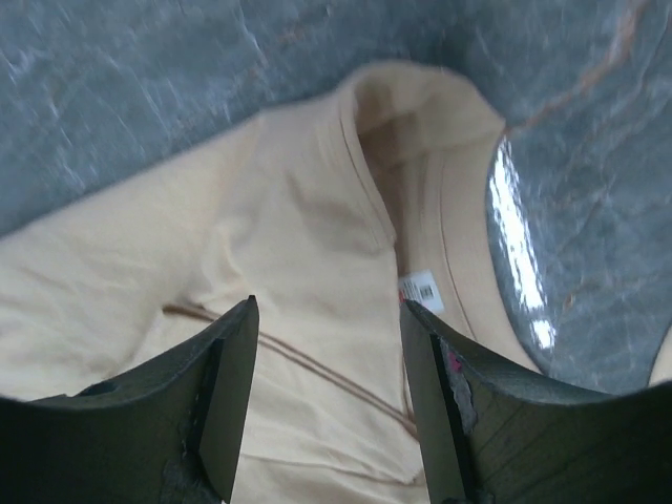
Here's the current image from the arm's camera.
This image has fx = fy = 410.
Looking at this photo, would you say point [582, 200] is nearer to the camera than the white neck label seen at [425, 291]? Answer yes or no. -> yes
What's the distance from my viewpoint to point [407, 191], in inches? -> 8.1 inches
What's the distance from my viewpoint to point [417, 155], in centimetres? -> 19.8 centimetres
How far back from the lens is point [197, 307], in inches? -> 10.3 inches
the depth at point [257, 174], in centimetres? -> 21.3 centimetres
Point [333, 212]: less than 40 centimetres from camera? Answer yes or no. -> yes
